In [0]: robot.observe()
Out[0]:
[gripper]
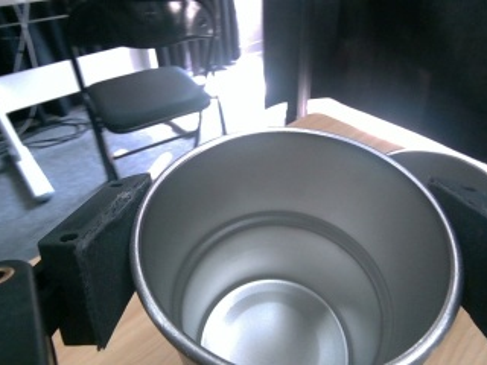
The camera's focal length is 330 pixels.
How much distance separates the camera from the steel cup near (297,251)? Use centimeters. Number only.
13.2
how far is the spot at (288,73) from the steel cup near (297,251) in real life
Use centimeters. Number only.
147.9
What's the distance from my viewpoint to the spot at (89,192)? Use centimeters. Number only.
141.7
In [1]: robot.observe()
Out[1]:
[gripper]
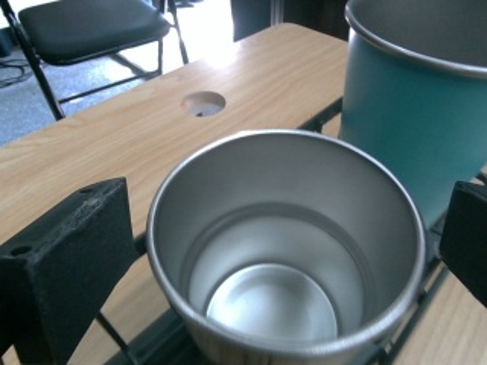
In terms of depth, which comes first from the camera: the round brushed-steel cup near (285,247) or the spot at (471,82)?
spot at (471,82)
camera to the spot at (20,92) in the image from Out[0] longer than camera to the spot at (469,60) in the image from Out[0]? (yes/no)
Yes.
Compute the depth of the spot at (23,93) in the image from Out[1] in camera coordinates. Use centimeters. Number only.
149.9
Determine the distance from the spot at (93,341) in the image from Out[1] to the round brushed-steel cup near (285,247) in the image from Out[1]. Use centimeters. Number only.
13.3
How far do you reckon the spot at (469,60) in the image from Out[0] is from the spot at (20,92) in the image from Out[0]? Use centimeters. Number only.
189.0
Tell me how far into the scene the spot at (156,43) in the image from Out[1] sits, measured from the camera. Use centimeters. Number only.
180.2
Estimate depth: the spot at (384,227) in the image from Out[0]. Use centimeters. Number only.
10.2
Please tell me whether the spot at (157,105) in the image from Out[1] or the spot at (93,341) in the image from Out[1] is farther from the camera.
spot at (157,105) in the image from Out[1]
